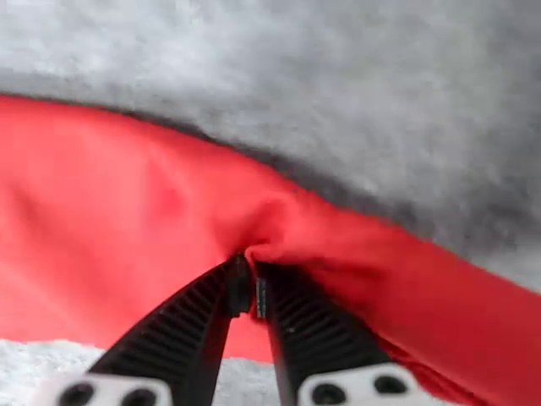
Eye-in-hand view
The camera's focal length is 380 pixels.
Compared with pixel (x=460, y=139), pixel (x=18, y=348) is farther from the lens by 9.6 cm.
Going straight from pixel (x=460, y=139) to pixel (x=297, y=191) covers 4.7 cm.
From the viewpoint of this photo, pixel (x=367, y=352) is 8.5 cm away.
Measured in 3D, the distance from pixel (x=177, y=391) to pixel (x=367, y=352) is 4.1 cm.
